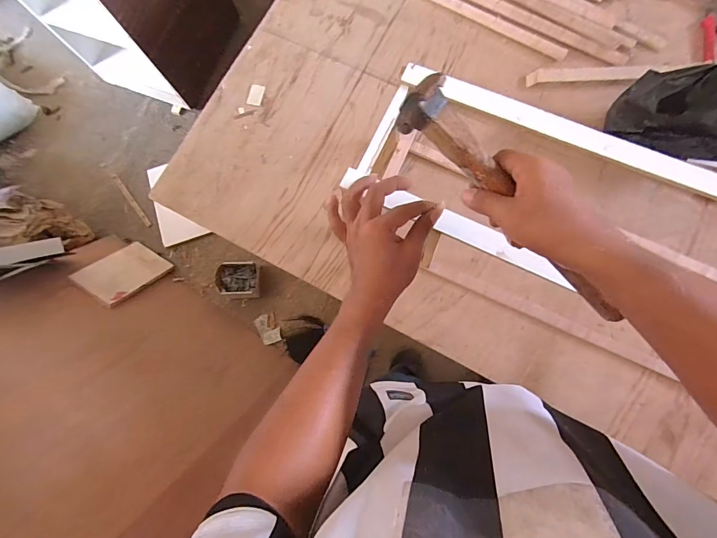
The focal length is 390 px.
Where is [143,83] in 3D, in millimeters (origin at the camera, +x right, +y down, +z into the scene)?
(-892, -772, 1614)

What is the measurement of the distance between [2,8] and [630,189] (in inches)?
106.64

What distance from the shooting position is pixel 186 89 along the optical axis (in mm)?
1611

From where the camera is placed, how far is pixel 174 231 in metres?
1.644

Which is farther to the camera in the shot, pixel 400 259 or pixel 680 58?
pixel 680 58

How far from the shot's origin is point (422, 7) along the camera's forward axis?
0.805 meters

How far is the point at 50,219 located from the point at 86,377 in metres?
0.821

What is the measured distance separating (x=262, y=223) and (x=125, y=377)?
859 mm

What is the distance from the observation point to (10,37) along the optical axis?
192.5 cm

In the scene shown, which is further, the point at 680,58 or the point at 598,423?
the point at 680,58

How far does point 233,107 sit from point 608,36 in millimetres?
744

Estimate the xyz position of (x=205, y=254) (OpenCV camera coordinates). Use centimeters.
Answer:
(-62.8, -5.8, 159.3)

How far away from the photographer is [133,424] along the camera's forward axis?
1093mm

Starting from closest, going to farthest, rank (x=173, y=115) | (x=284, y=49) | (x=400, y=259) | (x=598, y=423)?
1. (x=400, y=259)
2. (x=598, y=423)
3. (x=284, y=49)
4. (x=173, y=115)

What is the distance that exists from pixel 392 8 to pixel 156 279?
1271mm

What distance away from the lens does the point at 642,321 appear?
31.0cm

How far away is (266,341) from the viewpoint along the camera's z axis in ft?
4.784

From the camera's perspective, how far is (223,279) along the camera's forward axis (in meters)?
1.511

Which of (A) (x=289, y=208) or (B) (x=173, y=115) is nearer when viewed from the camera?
(A) (x=289, y=208)

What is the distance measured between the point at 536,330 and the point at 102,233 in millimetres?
1752

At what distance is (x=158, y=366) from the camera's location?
1.301 m

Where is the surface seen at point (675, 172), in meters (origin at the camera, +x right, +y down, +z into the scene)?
(0.389, -0.118, 0.477)

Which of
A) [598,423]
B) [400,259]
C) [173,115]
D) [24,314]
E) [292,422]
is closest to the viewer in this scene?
[292,422]
